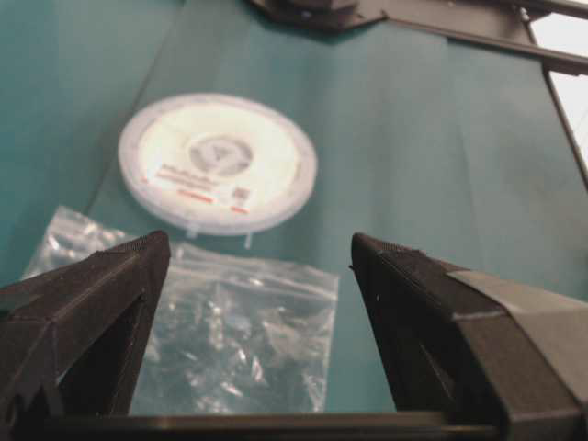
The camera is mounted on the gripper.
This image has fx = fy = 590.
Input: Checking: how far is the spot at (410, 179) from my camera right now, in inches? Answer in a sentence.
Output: The camera is separated from the spot at (410, 179) by 19.1 inches.
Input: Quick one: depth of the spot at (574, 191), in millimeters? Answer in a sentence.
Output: The spot at (574, 191) lies at roughly 508 millimeters from the camera.
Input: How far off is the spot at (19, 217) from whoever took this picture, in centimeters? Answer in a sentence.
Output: The spot at (19, 217) sits 40.1 centimeters from the camera.
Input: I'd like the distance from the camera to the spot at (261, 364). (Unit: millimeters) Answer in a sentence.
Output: From the lens, the spot at (261, 364) is about 354 millimeters away.
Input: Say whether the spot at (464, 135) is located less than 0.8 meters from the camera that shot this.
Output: yes
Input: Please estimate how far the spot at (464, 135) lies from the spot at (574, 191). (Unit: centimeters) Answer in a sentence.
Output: The spot at (574, 191) lies at a distance from the spot at (464, 135) of about 10.6 centimeters.
